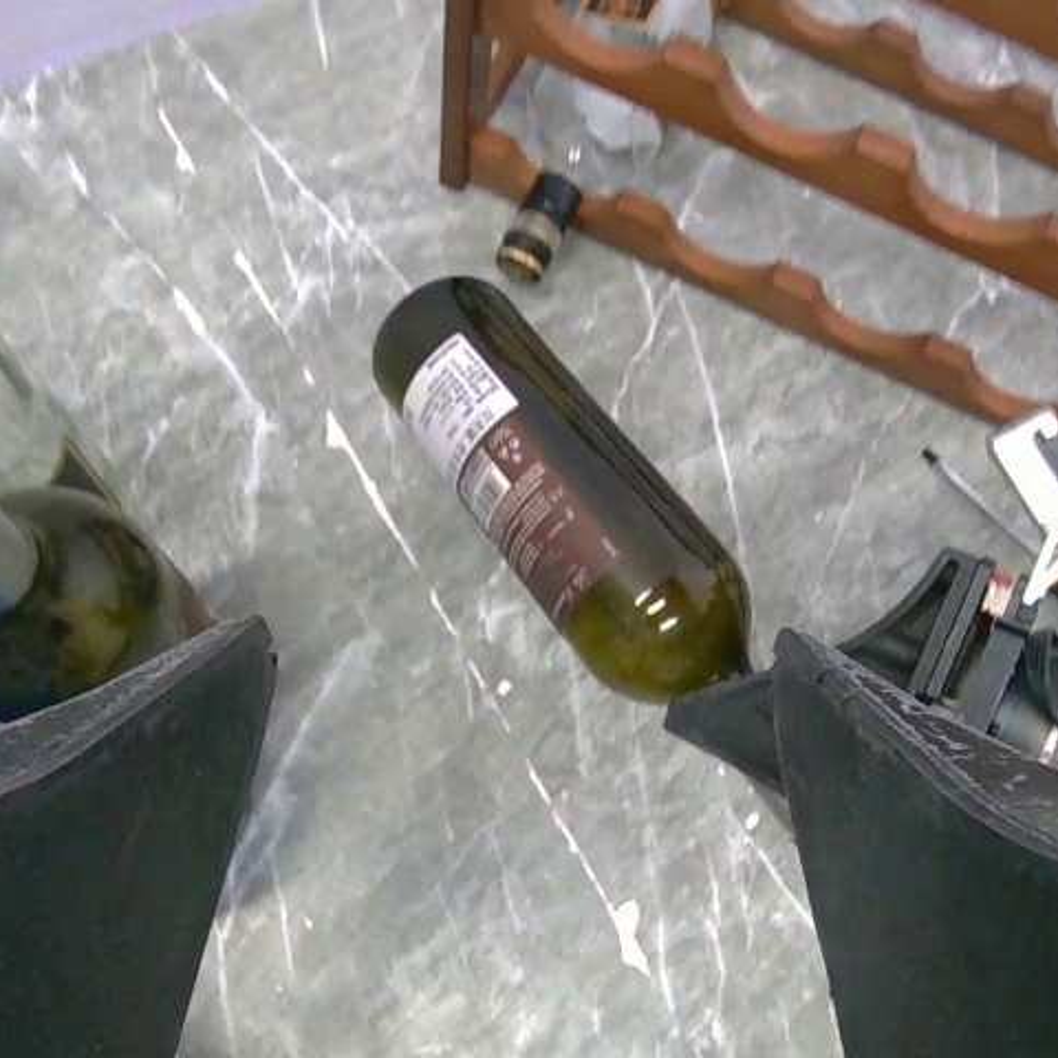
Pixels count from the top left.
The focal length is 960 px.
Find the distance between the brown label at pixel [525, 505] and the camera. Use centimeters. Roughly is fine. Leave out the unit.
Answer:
38
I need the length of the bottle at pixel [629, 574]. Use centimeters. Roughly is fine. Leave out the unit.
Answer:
21
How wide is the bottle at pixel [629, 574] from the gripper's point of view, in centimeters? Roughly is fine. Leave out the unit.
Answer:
7
